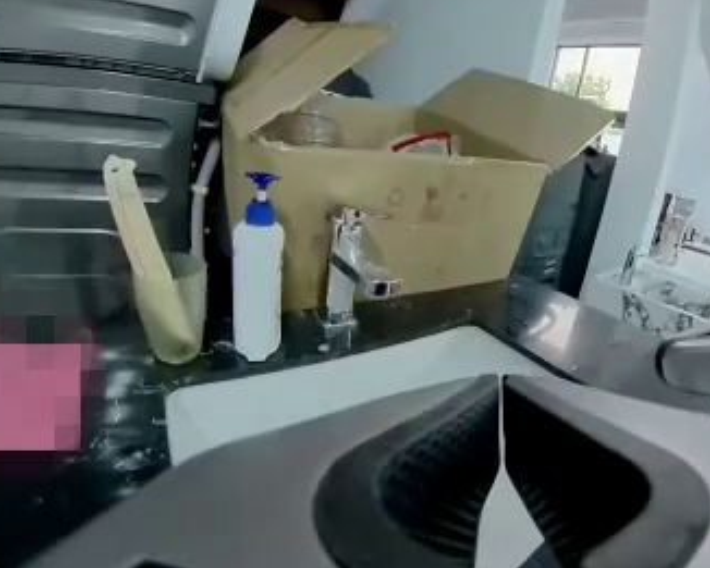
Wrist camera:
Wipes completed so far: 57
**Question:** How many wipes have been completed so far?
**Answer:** 57 wipes have been completed so far.

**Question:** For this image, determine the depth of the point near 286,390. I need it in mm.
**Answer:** 378

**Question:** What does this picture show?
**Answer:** A gripper is over a white sink set in a dark, shiny counter, with a chrome faucet, a white pump bottle with a blue top, a cup holding a pale stick-like object and an open cardboard box behind it.

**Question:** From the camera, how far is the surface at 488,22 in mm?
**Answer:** 823

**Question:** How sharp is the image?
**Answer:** Somewhat soft and blurry, with a pixelated patch

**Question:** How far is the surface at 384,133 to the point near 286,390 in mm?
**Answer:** 813

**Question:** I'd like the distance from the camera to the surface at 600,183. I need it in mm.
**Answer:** 1337

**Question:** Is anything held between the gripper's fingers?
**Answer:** Nothing that can be seen

